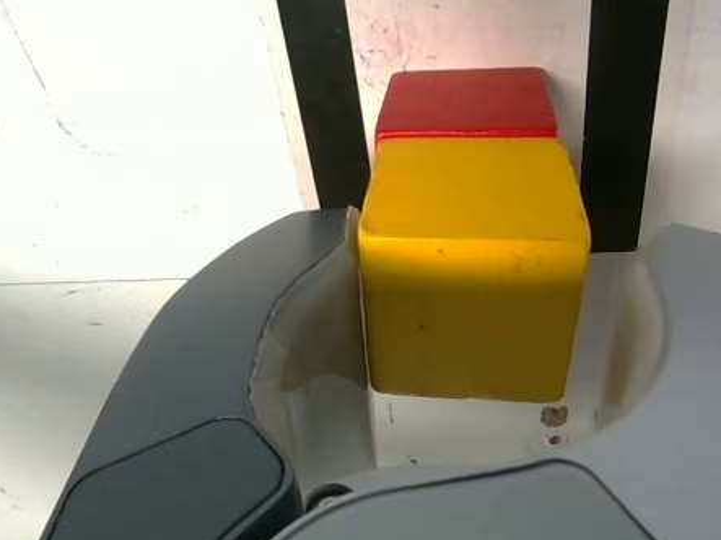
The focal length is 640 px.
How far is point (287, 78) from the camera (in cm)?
17.9
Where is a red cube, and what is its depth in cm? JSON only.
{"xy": [467, 103], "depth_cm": 15.0}
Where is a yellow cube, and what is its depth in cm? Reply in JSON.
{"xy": [474, 275], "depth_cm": 10.8}
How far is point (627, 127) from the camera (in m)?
0.173
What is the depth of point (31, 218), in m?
0.223
